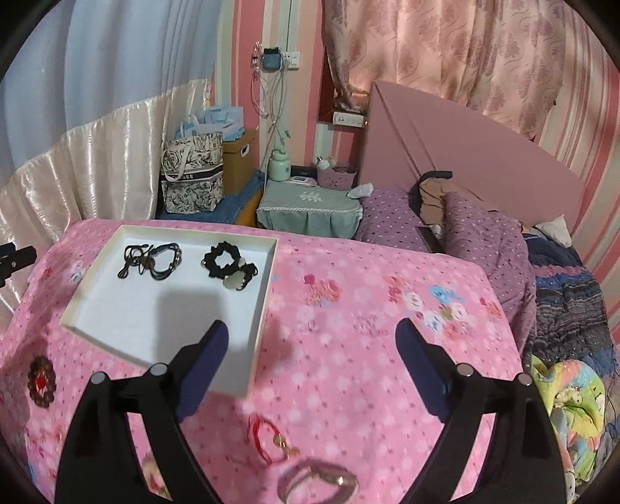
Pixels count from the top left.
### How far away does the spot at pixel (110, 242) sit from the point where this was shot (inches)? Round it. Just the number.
13

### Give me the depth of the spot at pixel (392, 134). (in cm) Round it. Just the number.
96

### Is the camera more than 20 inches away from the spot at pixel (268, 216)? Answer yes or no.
yes

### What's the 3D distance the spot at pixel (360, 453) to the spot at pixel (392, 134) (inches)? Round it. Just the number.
45

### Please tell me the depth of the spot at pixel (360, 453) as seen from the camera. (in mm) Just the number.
190

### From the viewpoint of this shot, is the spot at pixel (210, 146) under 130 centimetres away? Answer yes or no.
yes

